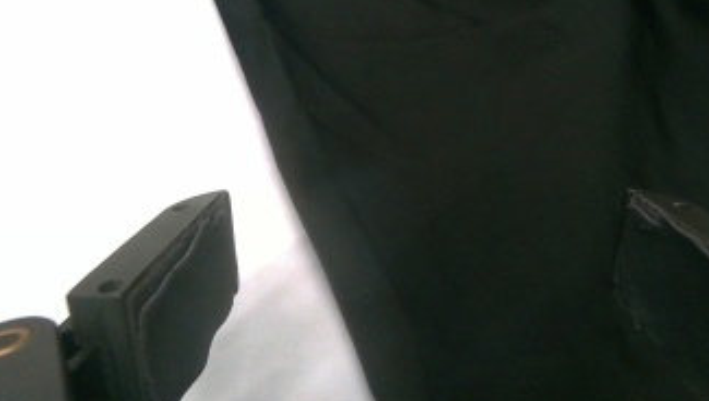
How far away does point (145, 236) sit from the point where this was shot (mm)? Answer in JSON.

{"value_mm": 78}

What is the depth value of point (535, 158) (mm)? Answer in JSON.

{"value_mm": 145}

What's the as-the-crow-flies distance from point (461, 123) to point (328, 103) (mm)? Answer in JSON.

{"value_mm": 42}

